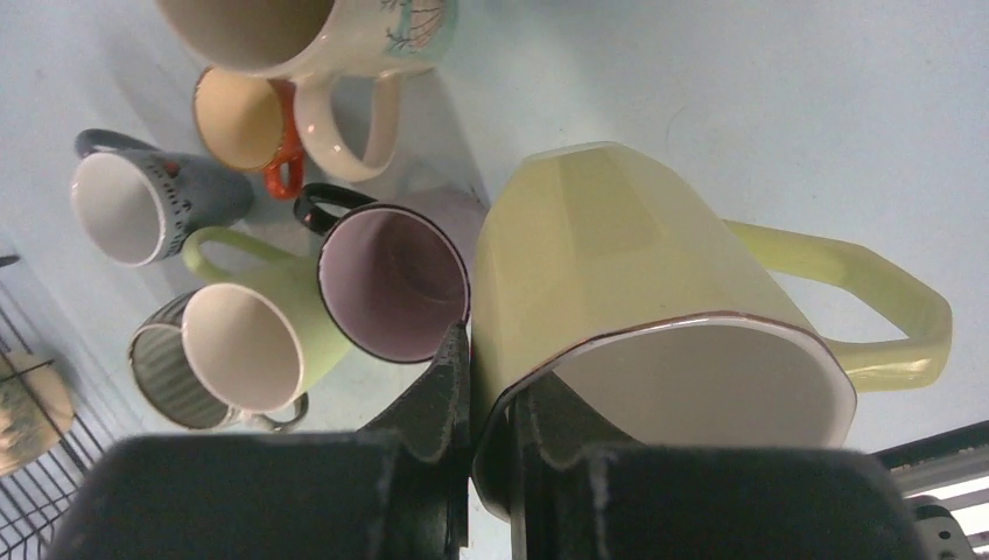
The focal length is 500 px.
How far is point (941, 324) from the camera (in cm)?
12.1
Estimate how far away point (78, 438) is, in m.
0.509
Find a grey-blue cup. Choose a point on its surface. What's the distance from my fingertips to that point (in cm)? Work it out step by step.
Where the fingertips would meet: pixel (493, 337), depth ≈ 14.9 cm
Grey-blue cup: pixel (153, 193), depth ≈ 28.5 cm
Ahead = object depth − fingertip depth = 28.5 − 14.9 = 13.6 cm
Right of the fingertips ≈ -19.6 cm
Down from the fingertips ≈ -6.7 cm
Distance = √(ahead² + right² + down²) = √(13.6² + (-19.6)² + (-6.7)²) = 24.8 cm
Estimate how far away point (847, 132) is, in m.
0.268
